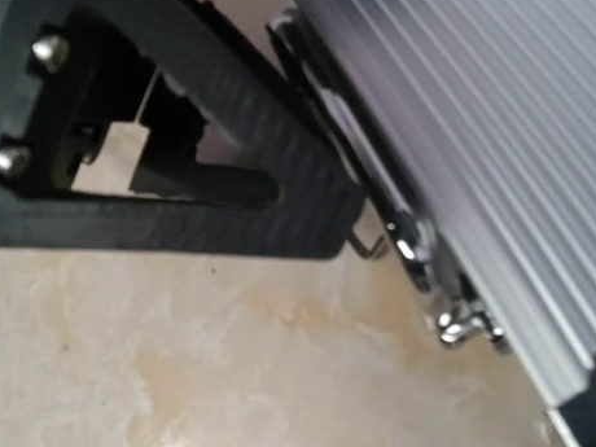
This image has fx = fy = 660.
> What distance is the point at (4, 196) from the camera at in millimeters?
113 mm
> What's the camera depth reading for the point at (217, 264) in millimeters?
231 mm
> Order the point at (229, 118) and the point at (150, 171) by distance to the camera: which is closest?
the point at (229, 118)
